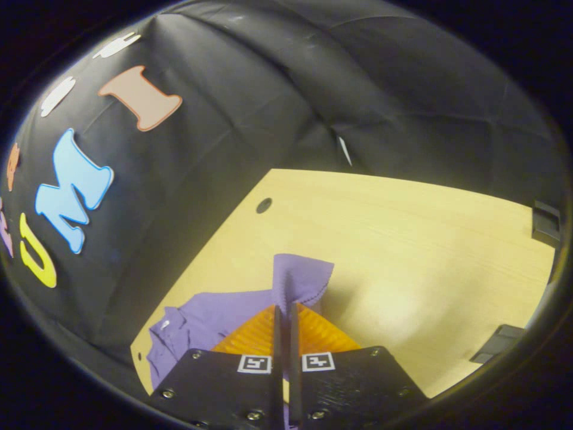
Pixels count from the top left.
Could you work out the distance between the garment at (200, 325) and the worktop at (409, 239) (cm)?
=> Approximately 40.9 cm
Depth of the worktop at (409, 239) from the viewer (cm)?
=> Approximately 21.0 cm
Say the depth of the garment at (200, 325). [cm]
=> Approximately 29.6 cm
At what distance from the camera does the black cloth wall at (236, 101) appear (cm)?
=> Approximately 46.7 cm
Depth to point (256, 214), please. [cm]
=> Approximately 48.0 cm
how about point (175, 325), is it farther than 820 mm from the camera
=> No
